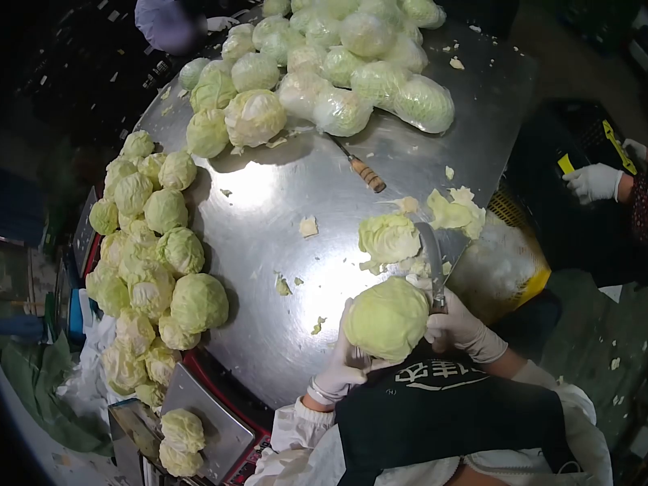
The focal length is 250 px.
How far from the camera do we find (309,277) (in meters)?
0.49

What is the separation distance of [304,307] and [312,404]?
0.660 feet

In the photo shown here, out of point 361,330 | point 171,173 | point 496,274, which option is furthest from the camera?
point 496,274

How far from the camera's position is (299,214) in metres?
0.53

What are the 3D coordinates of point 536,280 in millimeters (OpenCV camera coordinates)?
(733, 128, 626)

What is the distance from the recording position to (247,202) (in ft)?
1.89

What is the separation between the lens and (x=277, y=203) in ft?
1.81

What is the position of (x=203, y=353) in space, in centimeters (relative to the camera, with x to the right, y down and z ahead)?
(-32.8, 28.4, 55.5)

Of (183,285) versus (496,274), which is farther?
(496,274)

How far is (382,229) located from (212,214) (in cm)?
43.4

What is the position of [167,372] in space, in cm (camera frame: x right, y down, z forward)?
(-43.5, 33.5, 50.3)

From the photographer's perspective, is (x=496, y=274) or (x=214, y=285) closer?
(x=214, y=285)

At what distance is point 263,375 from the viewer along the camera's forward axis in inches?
19.72

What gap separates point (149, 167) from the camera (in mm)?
619

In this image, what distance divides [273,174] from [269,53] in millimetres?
431

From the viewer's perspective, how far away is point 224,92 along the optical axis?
23.17 inches

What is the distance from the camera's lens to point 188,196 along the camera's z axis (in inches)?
25.97

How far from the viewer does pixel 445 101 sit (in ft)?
1.31

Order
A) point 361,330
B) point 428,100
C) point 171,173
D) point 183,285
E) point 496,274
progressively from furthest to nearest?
point 496,274
point 171,173
point 183,285
point 428,100
point 361,330

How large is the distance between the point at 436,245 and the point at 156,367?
723 mm

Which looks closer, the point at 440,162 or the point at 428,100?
the point at 428,100

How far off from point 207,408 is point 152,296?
10.84 inches

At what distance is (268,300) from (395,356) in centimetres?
31.0
